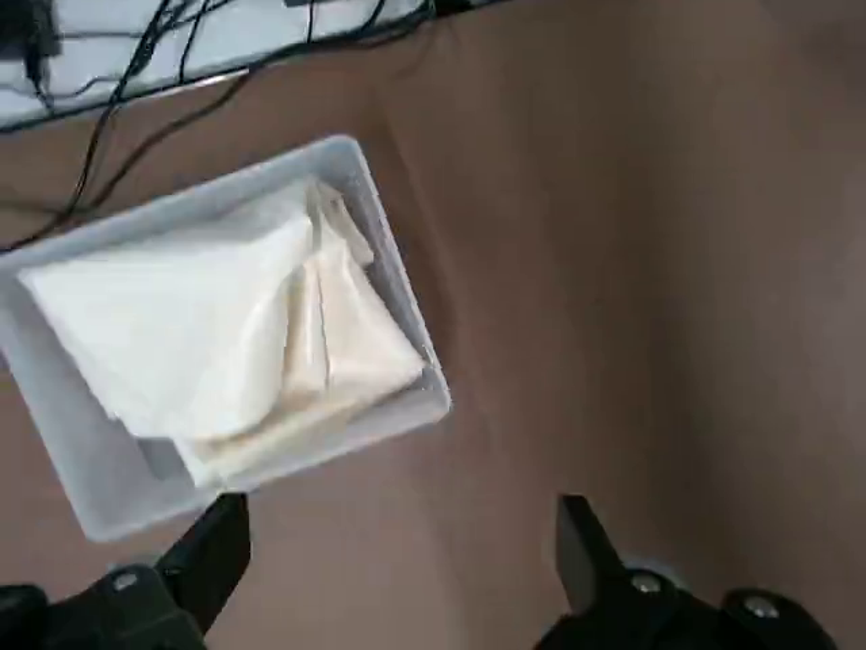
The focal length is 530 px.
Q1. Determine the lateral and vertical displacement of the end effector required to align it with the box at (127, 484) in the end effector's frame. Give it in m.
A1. Left 0.284 metres / down 0.132 metres

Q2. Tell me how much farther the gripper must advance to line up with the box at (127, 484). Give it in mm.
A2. 311 millimetres

